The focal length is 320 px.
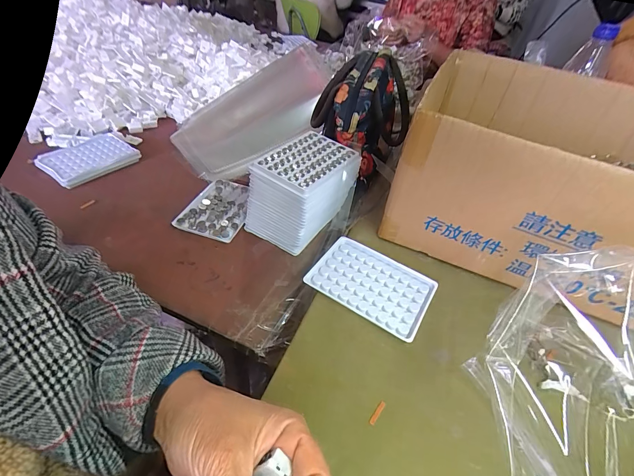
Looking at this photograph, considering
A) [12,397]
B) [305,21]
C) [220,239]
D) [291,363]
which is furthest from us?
[305,21]

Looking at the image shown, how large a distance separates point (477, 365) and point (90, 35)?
1000 millimetres

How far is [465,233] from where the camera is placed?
36.5cm

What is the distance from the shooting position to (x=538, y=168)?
291 millimetres

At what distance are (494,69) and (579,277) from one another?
0.323m

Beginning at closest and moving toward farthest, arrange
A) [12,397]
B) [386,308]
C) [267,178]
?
[12,397] → [386,308] → [267,178]

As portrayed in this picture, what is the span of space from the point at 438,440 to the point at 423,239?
0.213 meters

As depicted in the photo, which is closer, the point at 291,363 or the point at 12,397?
the point at 12,397

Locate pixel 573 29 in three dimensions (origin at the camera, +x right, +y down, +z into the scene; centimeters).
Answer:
(64.7, -52.5, 81.8)

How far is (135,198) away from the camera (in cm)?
50.2

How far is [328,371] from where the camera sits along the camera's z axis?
0.979 feet

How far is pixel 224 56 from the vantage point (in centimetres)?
73.5

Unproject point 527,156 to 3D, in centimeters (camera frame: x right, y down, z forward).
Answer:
(18.7, -7.3, 28.8)

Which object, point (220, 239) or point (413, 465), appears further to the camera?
point (220, 239)

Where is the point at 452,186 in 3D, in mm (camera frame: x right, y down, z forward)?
(141, -53, 338)

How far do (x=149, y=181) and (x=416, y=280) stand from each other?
0.454 metres

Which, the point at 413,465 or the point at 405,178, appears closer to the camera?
the point at 413,465

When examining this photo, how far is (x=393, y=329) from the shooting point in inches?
12.98

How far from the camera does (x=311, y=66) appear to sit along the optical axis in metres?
0.718

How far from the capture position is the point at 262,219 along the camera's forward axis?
44.1 centimetres

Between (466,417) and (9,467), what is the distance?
1.039 feet

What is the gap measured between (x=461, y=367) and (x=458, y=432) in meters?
0.056

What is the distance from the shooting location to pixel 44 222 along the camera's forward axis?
27.8 centimetres
